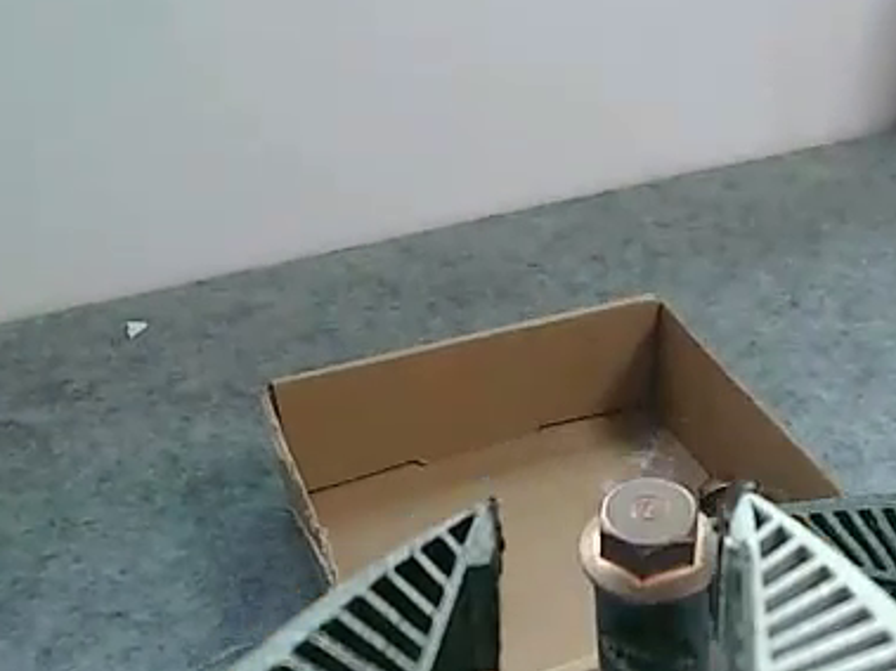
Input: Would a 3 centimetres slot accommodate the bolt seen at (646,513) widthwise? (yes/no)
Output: Yes
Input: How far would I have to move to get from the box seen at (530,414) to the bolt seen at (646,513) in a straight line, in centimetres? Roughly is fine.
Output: 26
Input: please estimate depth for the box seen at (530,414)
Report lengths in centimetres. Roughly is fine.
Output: 41
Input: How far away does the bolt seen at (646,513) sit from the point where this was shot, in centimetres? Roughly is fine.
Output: 15
